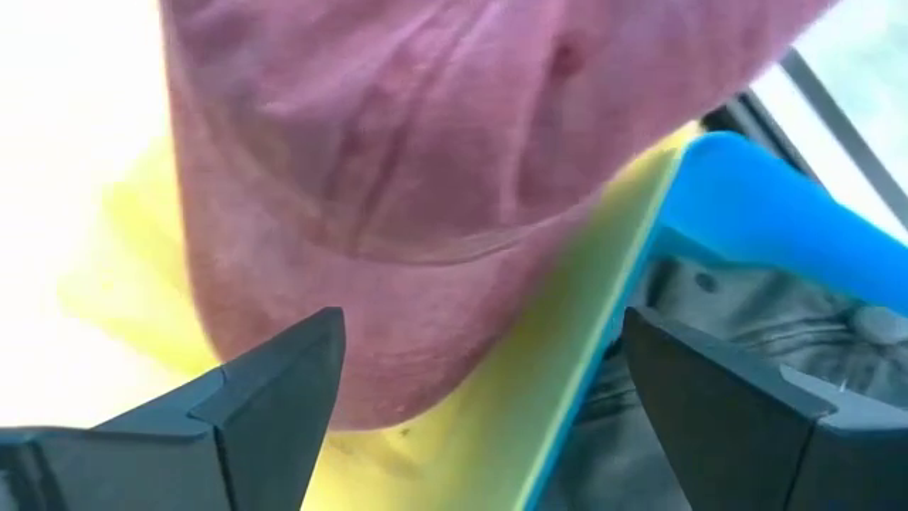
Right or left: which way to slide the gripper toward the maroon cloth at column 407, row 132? Left
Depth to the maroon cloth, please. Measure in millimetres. Approx. 90 millimetres
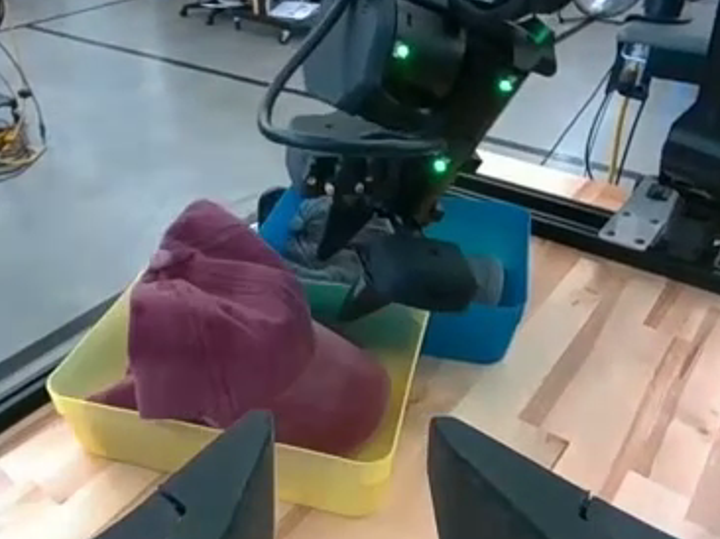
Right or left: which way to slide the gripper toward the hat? Left
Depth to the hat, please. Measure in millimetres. Approx. 419 millimetres
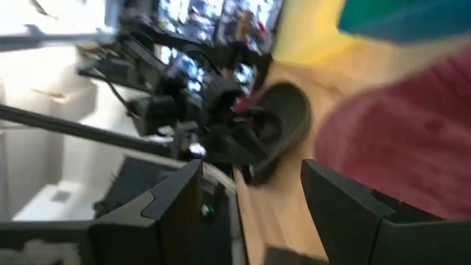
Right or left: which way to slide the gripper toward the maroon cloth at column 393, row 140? Right
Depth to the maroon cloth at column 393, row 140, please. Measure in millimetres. Approx. 175 millimetres
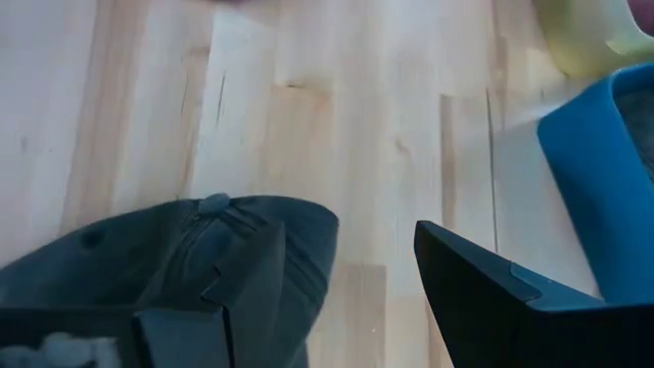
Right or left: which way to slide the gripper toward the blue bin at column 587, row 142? Right
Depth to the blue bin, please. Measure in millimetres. Approx. 241 millimetres
